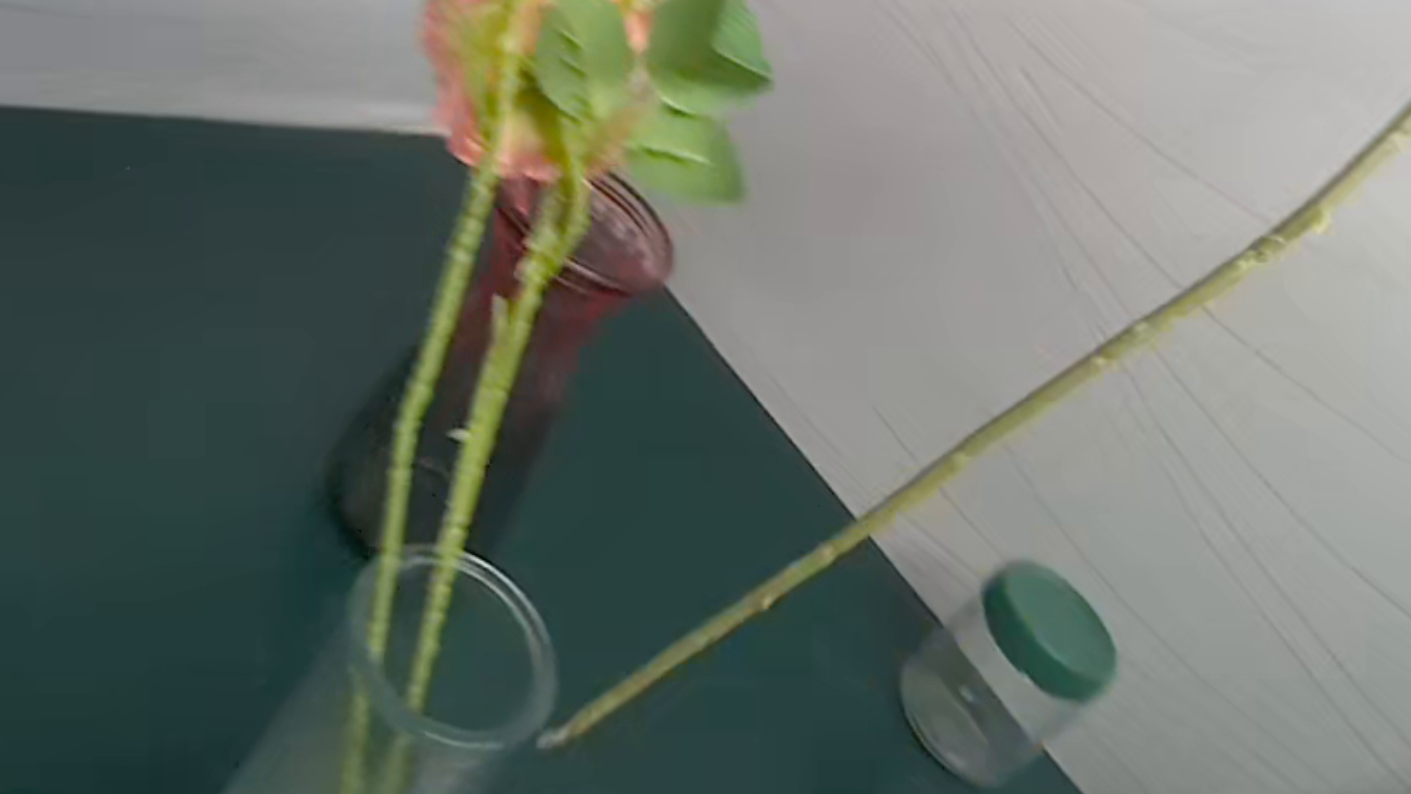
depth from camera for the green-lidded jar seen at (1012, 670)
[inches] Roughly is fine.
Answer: 27 inches.
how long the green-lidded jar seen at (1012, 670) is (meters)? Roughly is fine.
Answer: 0.13 meters.
